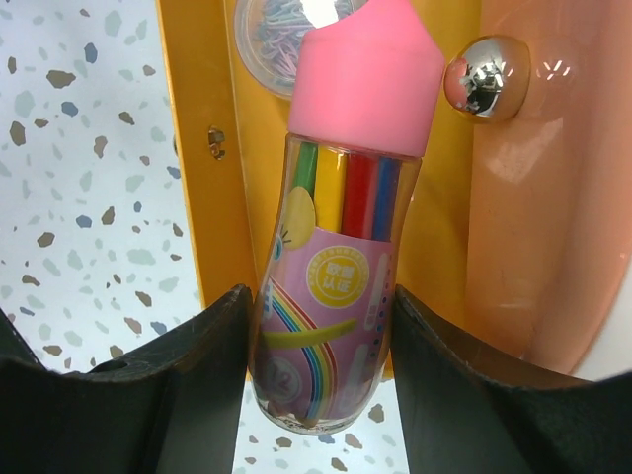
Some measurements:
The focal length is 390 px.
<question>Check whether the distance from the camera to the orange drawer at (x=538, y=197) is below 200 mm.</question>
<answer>yes</answer>
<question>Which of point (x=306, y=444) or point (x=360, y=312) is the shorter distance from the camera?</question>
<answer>Point (x=360, y=312) is the nearer one.</answer>
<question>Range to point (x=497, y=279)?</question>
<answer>It's roughly 118 mm from the lens.</answer>
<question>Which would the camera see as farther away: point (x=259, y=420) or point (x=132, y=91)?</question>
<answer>Looks like point (x=259, y=420).</answer>
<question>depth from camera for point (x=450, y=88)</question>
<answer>Roughly 106 mm from the viewpoint.</answer>
